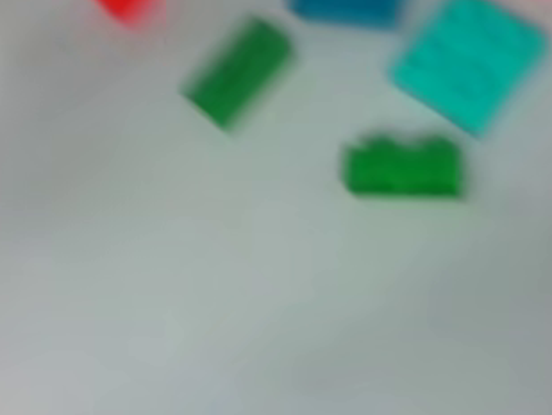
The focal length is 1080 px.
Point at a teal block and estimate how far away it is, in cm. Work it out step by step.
Location: (468, 58)
Opposite edges: (432, 106), (508, 11)
Size in pixels = √((508 − 432)² + (106 − 11)²) = 122 px
True size ≈ 3.3 cm
Distance = focal length × true size ÷ size in pixels = 1080 × 3.3 ÷ 122 = 29.2 cm
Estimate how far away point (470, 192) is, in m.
0.291
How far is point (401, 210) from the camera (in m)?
0.295
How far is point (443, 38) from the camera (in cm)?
29.4
